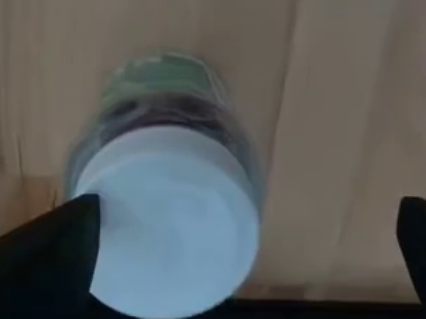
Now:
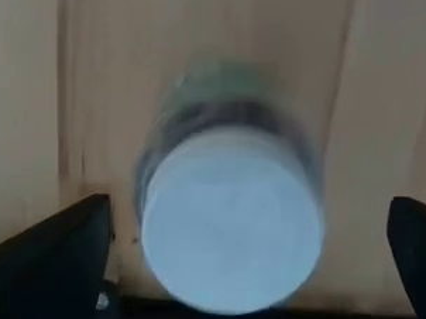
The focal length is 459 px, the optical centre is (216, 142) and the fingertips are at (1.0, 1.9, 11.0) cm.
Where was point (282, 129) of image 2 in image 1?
[219, 124]
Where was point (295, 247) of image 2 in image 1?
[230, 249]
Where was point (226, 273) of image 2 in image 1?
[159, 275]
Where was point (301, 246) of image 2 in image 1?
[235, 250]
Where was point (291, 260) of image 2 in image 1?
[224, 266]
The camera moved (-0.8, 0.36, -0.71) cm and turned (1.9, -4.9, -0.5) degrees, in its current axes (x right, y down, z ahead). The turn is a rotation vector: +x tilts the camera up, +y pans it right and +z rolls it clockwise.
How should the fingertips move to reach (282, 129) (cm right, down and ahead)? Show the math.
Same point in image 1: (219, 124)
Lens distortion: small
With the camera's turn undone = (219, 124) rotated by (-1.9, 4.9, 0.5) degrees = (258, 139)
Disparity in x = 258 - 282 = -24 px
Pixels from centre = 258 - 216 = 42 px
Depth = (focal length · move right - pixels from centre · move ahead) / disparity = (459 · (-0.8) - 42 · (-0.71)) / (-24) = (-367.2 - (-29.82)) / (-24) = -337.38 / (-24) = 14.1 cm
Right of the camera = (x - centre x) · depth / focal length = (282 - 216) · 14.1 / 459 = 2.0 cm
Down from the camera = (y - centre y) · depth / focal length = (129 - 142) · 14.1 / 459 = -0.4 cm
Offset = (right, down, depth) - fingertips = (2.0, -0.4, 14.1) - (1.0, 1.9, 11.0) = (1.0, -2.3, 3.1) cm
Between the fingers? no
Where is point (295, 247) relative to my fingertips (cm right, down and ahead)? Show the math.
Same point in image 1: (230, 249)
Lens distortion: small
With the camera's turn undone = (230, 249) rotated by (-1.9, 4.9, 0.5) degrees = (269, 266)
Disparity in x = 269 - 295 = -26 px
Pixels from centre = 269 - 216 = 53 px
Depth = (focal length · move right - pixels from centre · move ahead) / disparity = (459 · (-0.8) - 53 · (-0.71)) / (-26) = (-367.2 - (-37.63)) / (-26) = -329.57 / (-26) = 12.7 cm
Right of the camera = (x - centre x) · depth / focal length = (295 - 216) · 12.7 / 459 = 2.2 cm
Down from the camera = (y - centre y) · depth / focal length = (247 - 142) · 12.7 / 459 = 2.9 cm
Offset = (right, down, depth) - fingertips = (2.2, 2.9, 12.7) - (1.0, 1.9, 11.0) = (1.2, 1.0, 1.7) cm
Between the fingers? maybe
